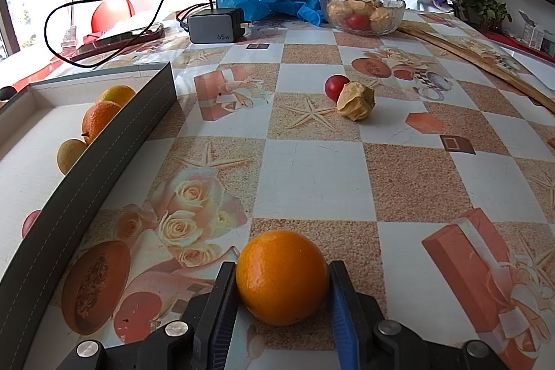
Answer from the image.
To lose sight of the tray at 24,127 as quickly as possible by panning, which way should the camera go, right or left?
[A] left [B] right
[B] right
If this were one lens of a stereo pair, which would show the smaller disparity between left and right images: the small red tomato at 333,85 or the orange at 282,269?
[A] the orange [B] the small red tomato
[B] the small red tomato
